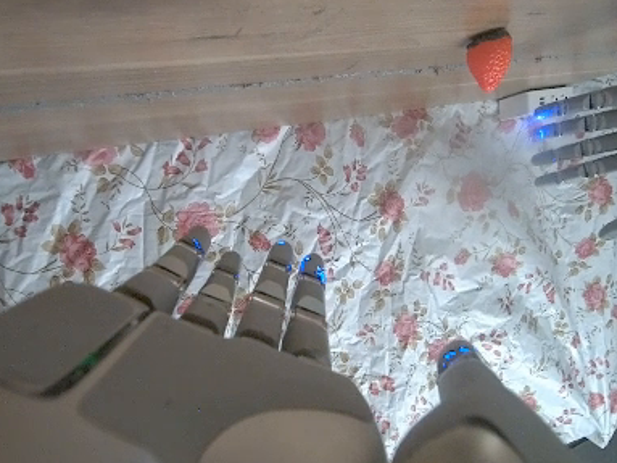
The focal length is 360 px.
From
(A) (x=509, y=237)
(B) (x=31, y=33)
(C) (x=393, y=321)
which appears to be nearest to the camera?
(B) (x=31, y=33)

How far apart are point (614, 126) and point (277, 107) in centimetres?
39.3

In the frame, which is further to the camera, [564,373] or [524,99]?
[564,373]

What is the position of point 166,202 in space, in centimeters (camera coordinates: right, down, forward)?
(-24.9, -4.6, 61.8)

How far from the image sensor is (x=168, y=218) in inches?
24.39

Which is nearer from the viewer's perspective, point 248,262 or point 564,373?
point 248,262

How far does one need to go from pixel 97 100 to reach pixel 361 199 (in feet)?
1.63

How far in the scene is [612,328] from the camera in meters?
0.98

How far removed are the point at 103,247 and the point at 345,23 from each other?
51.1cm

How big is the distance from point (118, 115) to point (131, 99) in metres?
0.07

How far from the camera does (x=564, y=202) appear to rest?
0.94m

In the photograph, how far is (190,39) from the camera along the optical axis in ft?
0.85

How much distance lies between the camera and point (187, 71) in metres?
0.32

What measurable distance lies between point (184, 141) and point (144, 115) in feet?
0.63

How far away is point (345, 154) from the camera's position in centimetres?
72.3

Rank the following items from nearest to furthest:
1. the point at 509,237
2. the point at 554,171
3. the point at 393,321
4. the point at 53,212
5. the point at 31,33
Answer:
1. the point at 31,33
2. the point at 554,171
3. the point at 53,212
4. the point at 393,321
5. the point at 509,237

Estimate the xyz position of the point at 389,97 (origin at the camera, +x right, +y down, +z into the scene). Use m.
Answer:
(0.129, -0.200, 0.611)

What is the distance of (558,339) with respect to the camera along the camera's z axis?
916mm

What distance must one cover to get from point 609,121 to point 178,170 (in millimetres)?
590

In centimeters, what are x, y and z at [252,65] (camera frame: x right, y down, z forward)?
(-5.3, -14.0, 33.8)

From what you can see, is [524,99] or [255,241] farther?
[524,99]

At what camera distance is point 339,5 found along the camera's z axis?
0.846 ft

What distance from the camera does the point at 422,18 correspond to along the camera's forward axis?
309 millimetres
